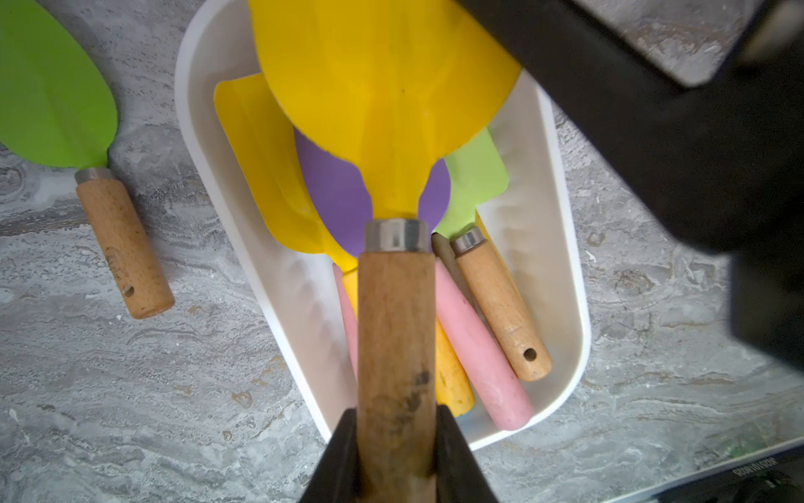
My camera shows the green shovel at 68,81; should I move up or down in this frame to point straight at it?
To point right at the green shovel at 68,81, the image-frame shift for the gripper is up.
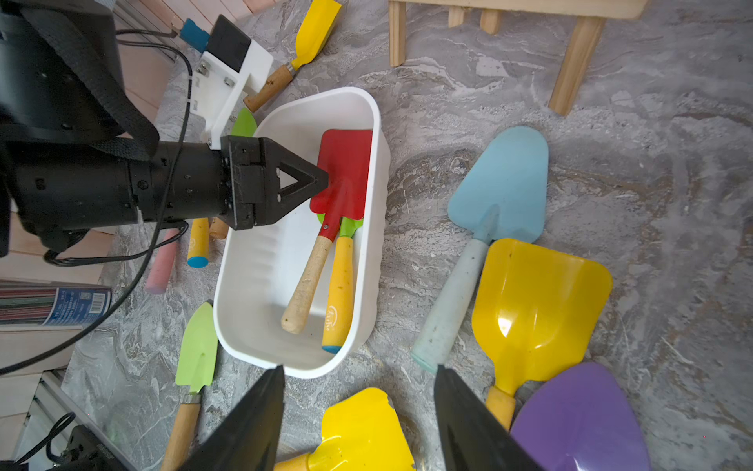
My camera shows the purple shovel at 576,429; should I move up or down in this frame to point straight at it?
To point right at the purple shovel at 576,429, the image-frame shift for the gripper is down.
